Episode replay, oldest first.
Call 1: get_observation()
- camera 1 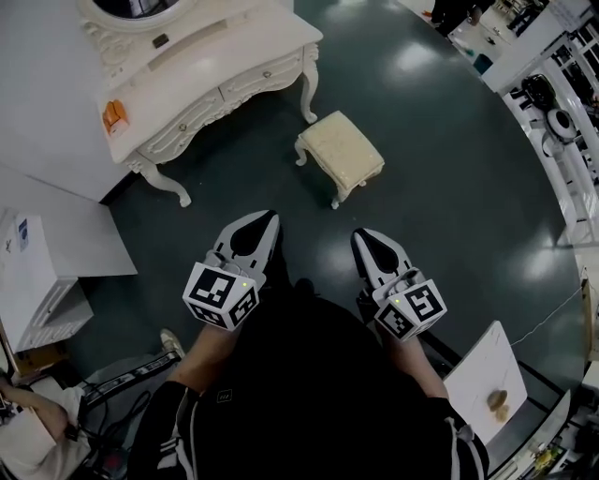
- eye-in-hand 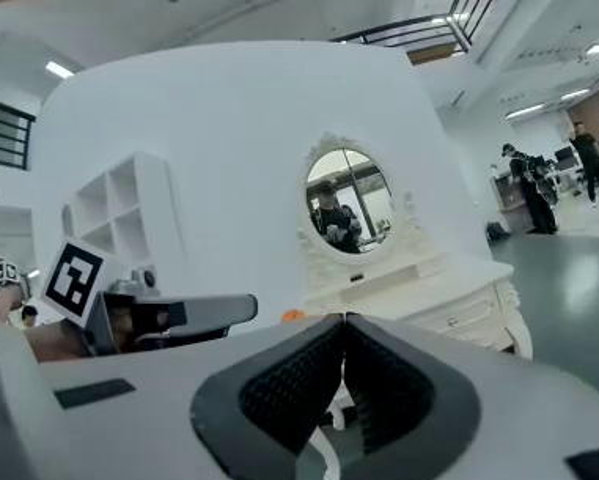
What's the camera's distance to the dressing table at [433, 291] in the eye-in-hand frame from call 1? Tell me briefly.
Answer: The dressing table at [433, 291] in the eye-in-hand frame from call 1 sits about 83.9 cm away.
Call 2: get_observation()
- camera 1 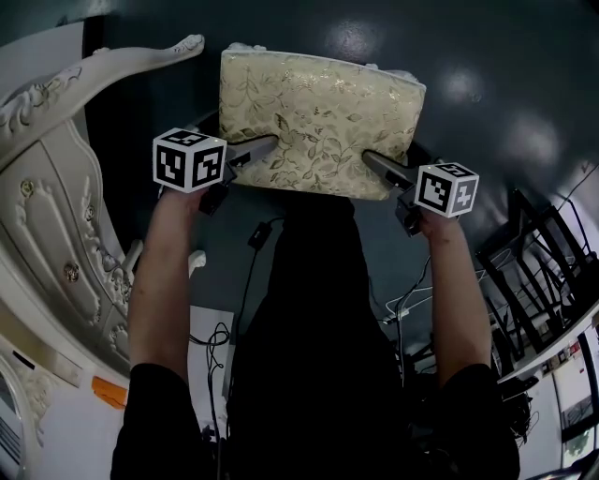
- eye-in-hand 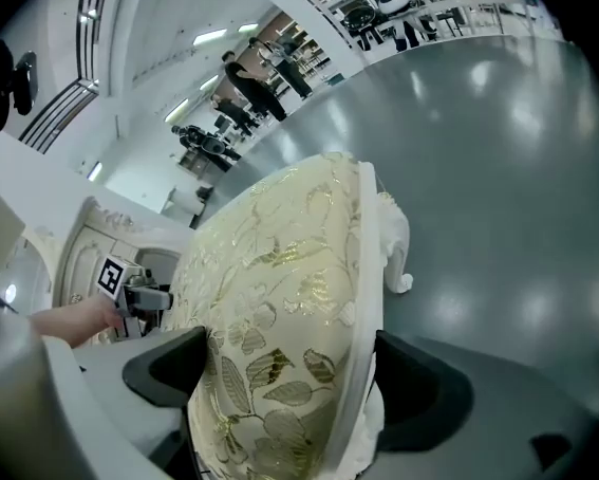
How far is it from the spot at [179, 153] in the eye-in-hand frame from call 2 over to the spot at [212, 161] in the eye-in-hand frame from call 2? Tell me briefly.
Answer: Somewhere around 89.8 cm.
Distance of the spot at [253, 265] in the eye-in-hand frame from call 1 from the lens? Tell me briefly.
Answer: Roughly 131.2 cm.
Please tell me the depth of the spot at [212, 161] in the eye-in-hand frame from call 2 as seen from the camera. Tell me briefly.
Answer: That's 297.0 cm.
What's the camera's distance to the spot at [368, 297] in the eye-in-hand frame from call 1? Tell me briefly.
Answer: I'd estimate 109.5 cm.
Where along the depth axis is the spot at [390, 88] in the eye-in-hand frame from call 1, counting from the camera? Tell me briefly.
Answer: The spot at [390, 88] in the eye-in-hand frame from call 1 sits about 110.2 cm away.
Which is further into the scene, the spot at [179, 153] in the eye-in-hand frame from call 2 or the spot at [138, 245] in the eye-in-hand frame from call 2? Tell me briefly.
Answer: That's the spot at [179, 153] in the eye-in-hand frame from call 2.
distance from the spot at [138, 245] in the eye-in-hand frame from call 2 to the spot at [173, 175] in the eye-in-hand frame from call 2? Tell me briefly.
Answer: Roughly 352.7 cm.
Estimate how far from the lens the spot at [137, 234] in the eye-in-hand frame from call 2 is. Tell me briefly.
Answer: Approximately 36.0 cm.
